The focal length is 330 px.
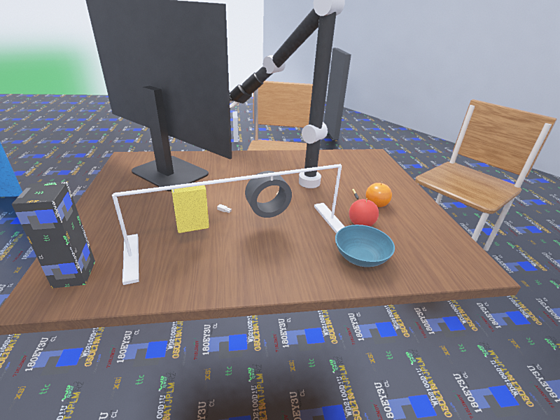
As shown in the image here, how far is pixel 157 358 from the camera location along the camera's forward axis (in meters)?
1.374

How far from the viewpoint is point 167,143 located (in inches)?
40.10

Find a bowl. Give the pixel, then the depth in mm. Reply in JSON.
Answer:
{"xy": [364, 245], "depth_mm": 812}

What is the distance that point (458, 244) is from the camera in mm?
842

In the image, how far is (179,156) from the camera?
4.007 ft

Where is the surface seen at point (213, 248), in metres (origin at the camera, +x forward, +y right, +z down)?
(0.786, -0.159, 0.094)

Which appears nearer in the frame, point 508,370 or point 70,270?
point 70,270

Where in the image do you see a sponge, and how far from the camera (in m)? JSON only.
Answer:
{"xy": [190, 208], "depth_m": 0.726}

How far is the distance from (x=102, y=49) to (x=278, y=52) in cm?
55.8

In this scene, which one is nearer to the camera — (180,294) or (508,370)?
(180,294)

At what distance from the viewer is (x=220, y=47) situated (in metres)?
0.744

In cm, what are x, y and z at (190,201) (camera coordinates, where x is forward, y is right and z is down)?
(71.6, -19.7, -1.8)

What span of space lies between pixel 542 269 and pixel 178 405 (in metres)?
2.107

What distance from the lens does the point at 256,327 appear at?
152.0cm

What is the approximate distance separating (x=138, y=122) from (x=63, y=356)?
103.8 cm

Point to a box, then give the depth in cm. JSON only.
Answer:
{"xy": [55, 233], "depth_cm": 59.7}

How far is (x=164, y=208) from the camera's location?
925 millimetres

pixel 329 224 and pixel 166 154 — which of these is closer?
pixel 329 224

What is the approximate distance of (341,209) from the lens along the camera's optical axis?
0.959m

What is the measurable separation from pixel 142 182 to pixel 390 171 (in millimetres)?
858
